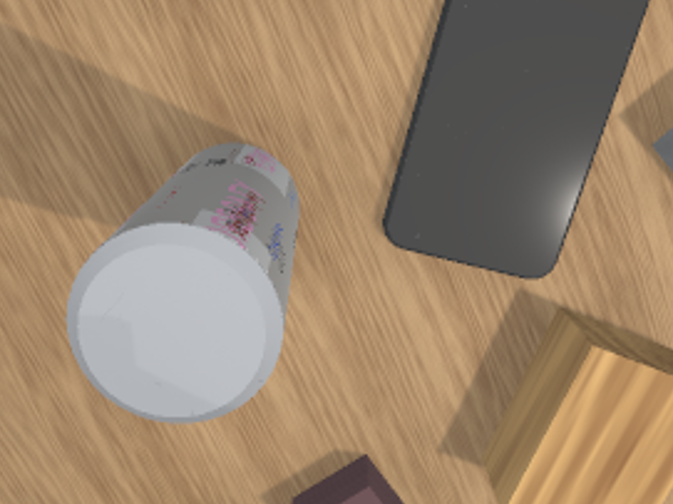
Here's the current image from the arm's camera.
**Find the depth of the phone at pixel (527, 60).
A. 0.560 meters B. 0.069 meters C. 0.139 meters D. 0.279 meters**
D

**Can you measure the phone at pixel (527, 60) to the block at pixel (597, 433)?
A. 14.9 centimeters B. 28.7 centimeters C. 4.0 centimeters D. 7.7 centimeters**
A

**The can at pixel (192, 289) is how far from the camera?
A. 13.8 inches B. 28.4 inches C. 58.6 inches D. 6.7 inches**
D

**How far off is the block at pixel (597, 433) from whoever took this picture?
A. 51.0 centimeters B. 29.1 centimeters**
B

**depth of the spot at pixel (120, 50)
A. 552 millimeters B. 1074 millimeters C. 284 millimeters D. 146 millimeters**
C

